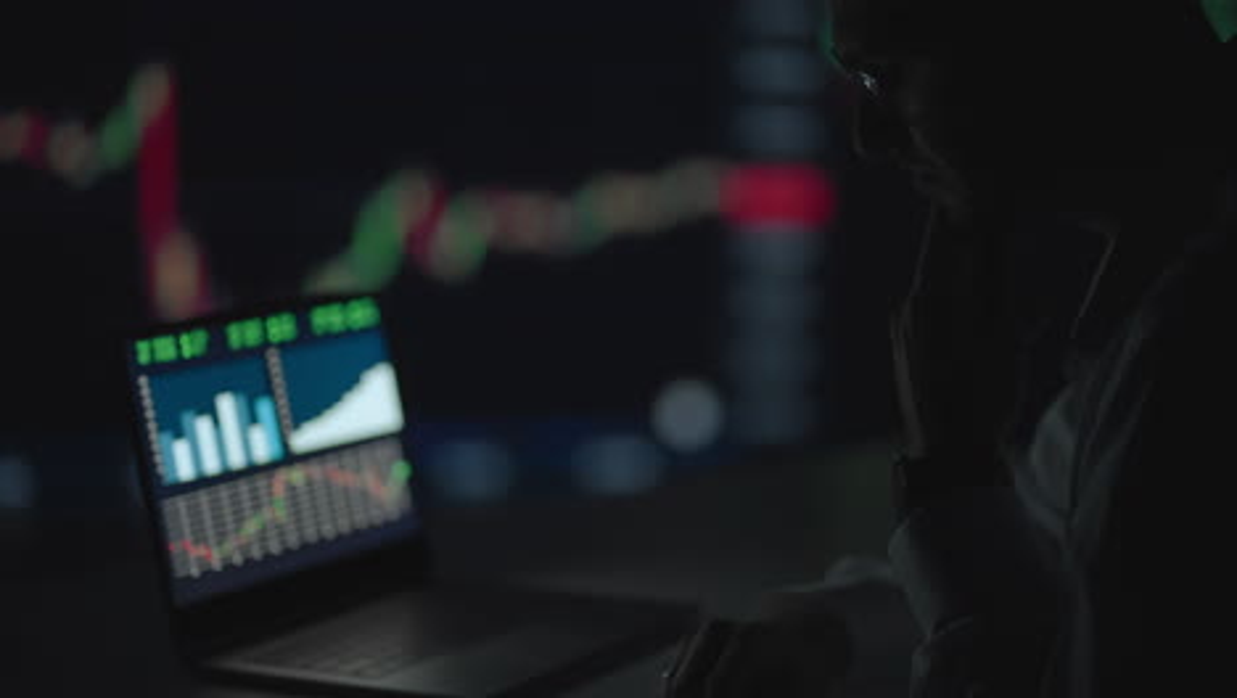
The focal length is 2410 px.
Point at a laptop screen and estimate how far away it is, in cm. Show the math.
Location: (270, 442)
Opposite edges: (178, 604), (360, 297)
Size in the image = √((360 − 178)² + (604 − 297)²) = 357 px
Actual size ≈ 25.5 cm
Depth = focal length × actual size ÷ size in the image = 2410 × 25.5 ÷ 357 = 172.1 cm
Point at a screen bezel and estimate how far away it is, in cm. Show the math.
Location: (302, 582)
Opposite edges: (260, 302), (284, 625)
Size in the image = √((284 − 260)² + (625 − 302)²) = 324 px
Actual size ≈ 22.7 cm
Depth = focal length × actual size ÷ size in the image = 2410 × 22.7 ÷ 324 = 168.8 cm
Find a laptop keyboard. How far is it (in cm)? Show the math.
Location: (366, 643)
Opposite edges: (247, 659), (482, 630)
Size in the image = √((482 − 247)² + (659 − 630)²) = 237 px
Actual size ≈ 15.9 cm
Depth = focal length × actual size ÷ size in the image = 2410 × 15.9 ÷ 237 = 161.7 cm
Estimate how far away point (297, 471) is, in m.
1.728
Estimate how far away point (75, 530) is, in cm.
204.2
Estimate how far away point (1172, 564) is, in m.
1.250
